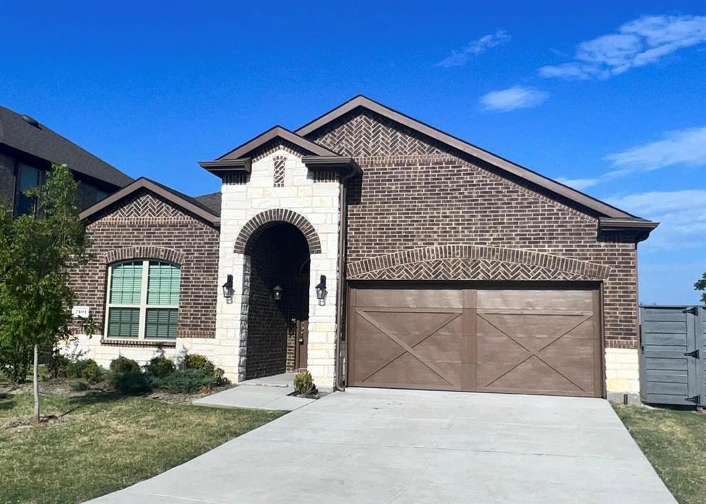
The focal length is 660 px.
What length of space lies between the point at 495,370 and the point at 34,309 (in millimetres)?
9017

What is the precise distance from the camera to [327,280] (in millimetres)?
14281

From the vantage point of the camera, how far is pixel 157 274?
16125mm

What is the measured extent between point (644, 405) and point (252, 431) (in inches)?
309

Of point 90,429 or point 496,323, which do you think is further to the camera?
point 496,323

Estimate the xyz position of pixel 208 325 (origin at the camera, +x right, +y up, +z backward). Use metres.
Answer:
(-3.36, -1.70, -15.34)

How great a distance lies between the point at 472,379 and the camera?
14148 millimetres

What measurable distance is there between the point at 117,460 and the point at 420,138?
9.55 meters

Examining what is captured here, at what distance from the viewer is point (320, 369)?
13977 millimetres

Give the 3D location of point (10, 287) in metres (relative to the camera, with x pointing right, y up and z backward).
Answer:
(-5.42, -0.56, -10.44)

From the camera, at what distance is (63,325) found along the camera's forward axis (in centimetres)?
1131

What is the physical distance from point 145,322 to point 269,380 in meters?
3.55

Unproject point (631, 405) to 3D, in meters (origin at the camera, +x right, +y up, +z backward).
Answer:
(5.44, -3.01, -12.89)

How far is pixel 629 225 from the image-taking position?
13234 millimetres

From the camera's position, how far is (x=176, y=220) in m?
16.1

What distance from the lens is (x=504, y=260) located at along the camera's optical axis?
14.1m

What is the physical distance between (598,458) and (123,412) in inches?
298

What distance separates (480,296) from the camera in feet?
46.8

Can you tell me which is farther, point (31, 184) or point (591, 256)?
point (31, 184)

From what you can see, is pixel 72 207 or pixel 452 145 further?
pixel 452 145

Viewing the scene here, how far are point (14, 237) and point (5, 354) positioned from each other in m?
3.75

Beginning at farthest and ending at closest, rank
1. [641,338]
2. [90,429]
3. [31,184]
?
[31,184] → [641,338] → [90,429]

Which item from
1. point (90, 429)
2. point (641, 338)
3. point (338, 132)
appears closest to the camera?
point (90, 429)
